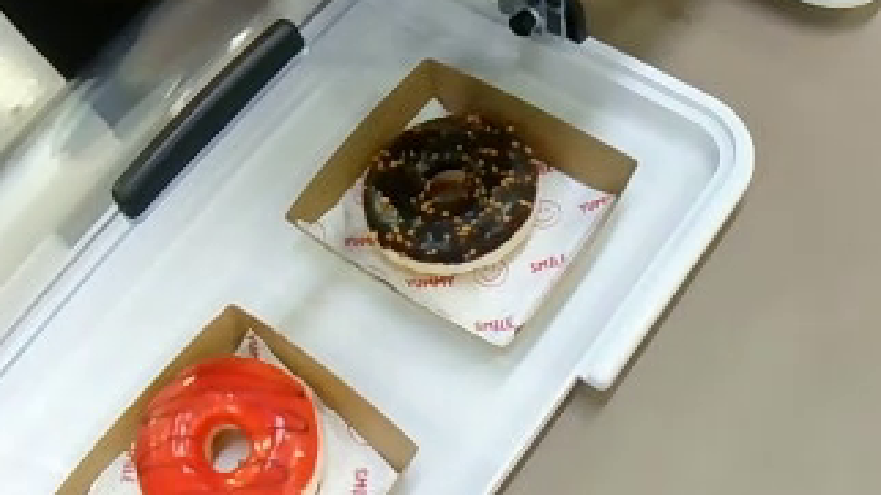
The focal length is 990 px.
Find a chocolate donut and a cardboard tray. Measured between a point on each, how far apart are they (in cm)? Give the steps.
Chocolate donut: pixel (450, 192), depth ≈ 51.8 cm
Cardboard tray: pixel (222, 332), depth ≈ 48.4 cm
Difference in the image plane ≈ 13.4 cm
Depth difference = 51.8 - 48.4 = 3.4 cm
Straight-line distance = √(difference in the image plane² + depth difference²) = √(13.4² + 3.4²) = 13.8 cm
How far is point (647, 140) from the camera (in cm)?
54.6
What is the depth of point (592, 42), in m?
0.563
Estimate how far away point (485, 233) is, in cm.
50.3
